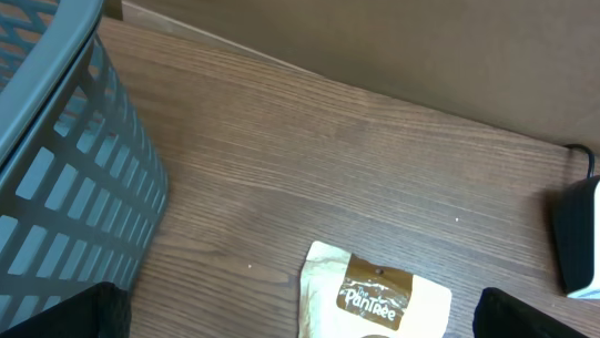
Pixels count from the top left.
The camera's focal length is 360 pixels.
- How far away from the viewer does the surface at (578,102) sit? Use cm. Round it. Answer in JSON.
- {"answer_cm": 39}
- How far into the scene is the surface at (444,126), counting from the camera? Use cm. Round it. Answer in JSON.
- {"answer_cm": 46}
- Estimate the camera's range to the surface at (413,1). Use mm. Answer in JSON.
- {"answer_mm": 354}
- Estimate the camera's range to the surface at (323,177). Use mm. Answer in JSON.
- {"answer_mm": 429}
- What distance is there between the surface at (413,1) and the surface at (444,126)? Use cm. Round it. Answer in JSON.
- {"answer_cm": 17}
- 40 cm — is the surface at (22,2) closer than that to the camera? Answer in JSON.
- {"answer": true}
